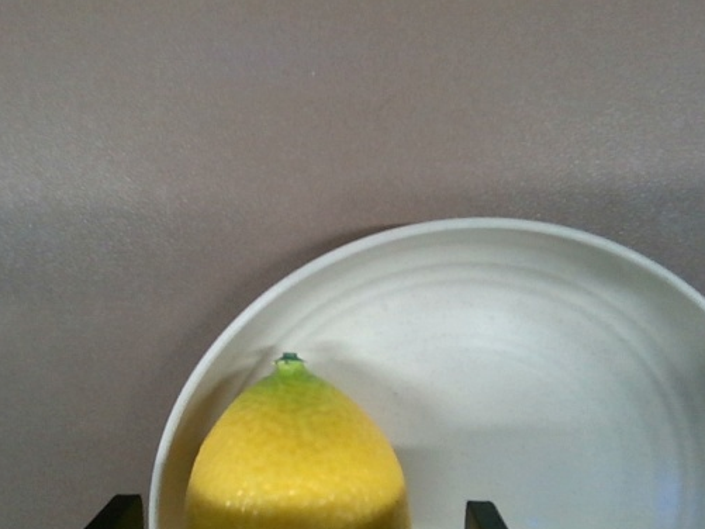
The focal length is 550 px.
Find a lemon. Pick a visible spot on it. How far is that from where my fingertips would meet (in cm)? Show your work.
Where the fingertips would meet: pixel (305, 526), depth ≈ 16.4 cm
Lemon: pixel (299, 517), depth ≈ 12.8 cm
Ahead = object depth - fingertip depth = 12.8 - 16.4 = -3.6 cm
Right of the fingertips ≈ 0.1 cm
Down from the fingertips ≈ -1.6 cm
Distance = sqrt(ahead^2 + right^2 + down^2) = sqrt((-3.6)^2 + 0.1^2 + (-1.6)^2) = 3.9 cm
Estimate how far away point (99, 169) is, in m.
0.172
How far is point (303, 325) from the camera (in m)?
0.167
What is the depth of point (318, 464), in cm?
13.4
